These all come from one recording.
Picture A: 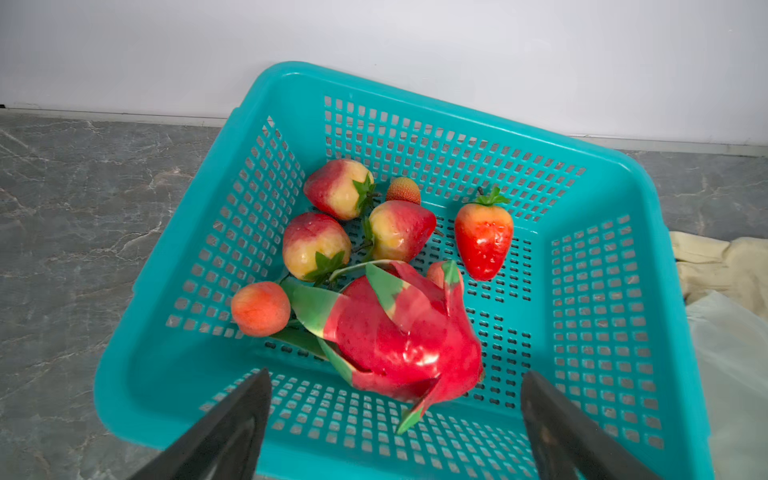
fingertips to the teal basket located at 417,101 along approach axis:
20 cm
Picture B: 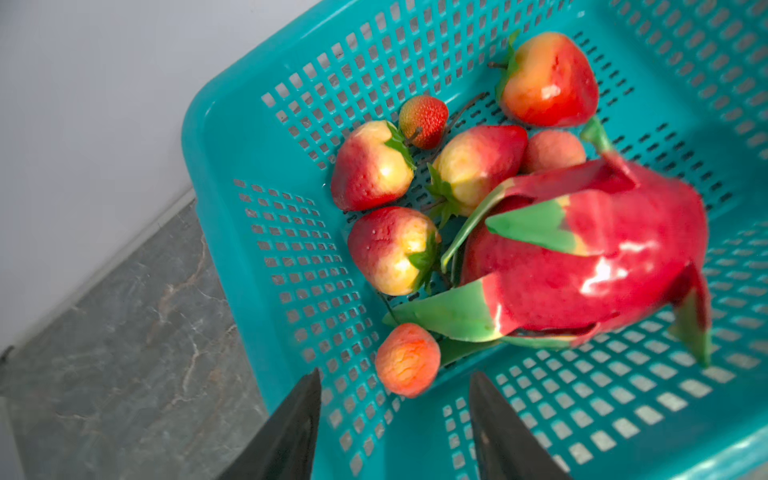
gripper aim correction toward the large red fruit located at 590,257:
9 cm right, then 3 cm up
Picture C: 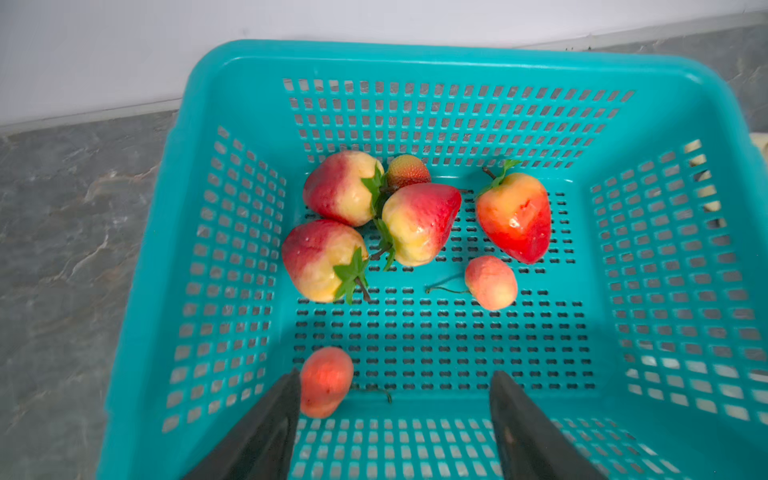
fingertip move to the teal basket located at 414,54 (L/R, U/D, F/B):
2 cm right, then 11 cm up, then 15 cm forward
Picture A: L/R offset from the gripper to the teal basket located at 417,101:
3 cm right
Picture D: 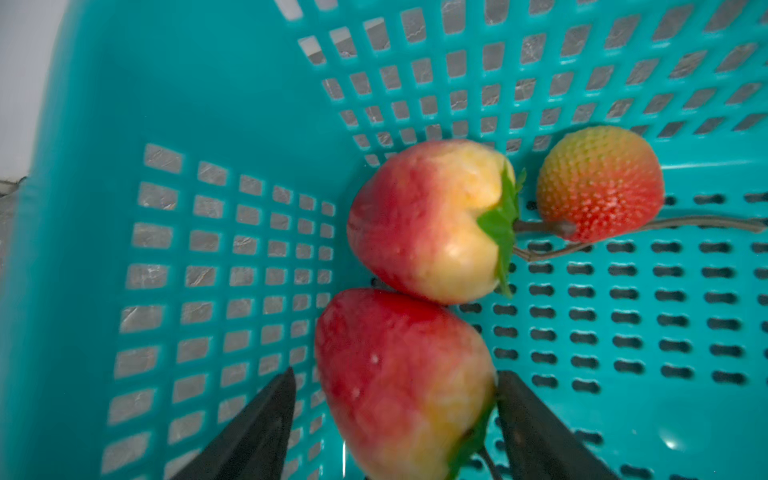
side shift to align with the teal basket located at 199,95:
6 cm left
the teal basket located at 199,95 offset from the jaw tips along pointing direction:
3 cm
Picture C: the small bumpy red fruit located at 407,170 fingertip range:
17 cm
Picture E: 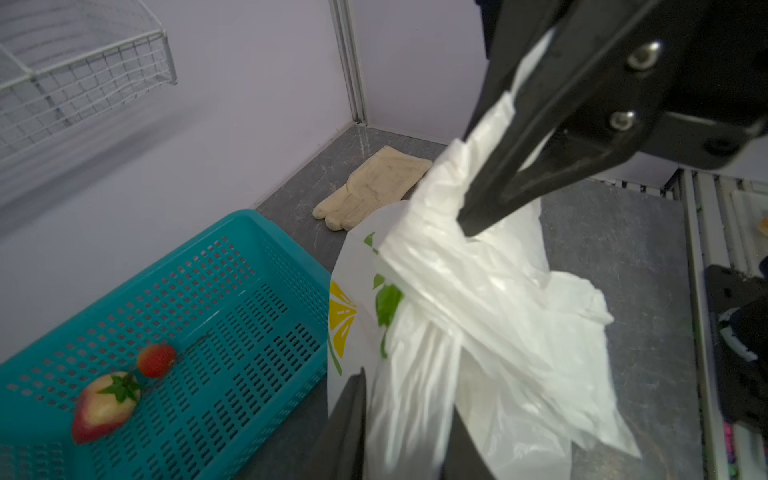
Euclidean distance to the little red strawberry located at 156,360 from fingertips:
40 cm
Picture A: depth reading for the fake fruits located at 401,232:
24 cm
